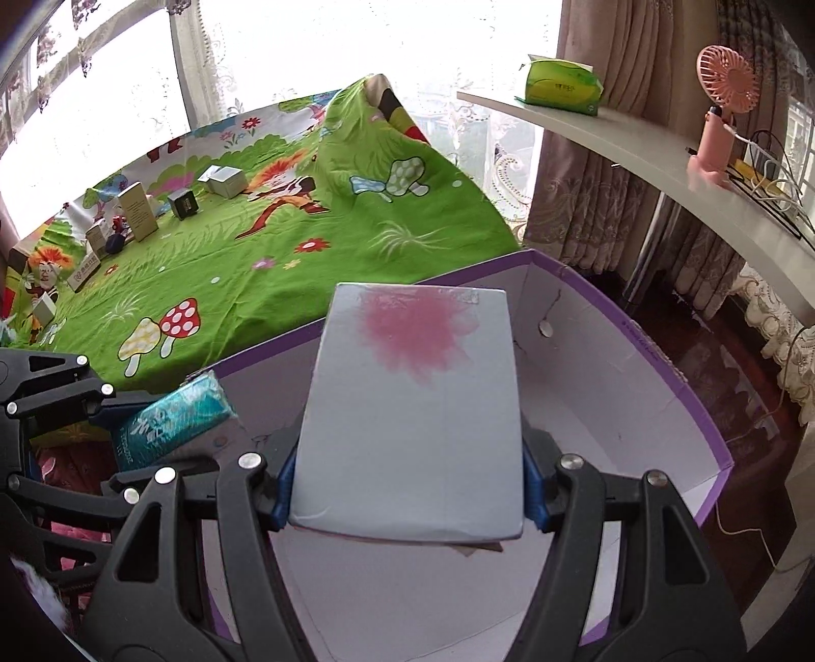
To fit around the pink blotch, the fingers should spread 34 millimeters.
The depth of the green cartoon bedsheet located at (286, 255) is 284 millimeters.
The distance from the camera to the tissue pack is 349 millimeters.
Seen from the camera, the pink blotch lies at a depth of 104 millimeters.
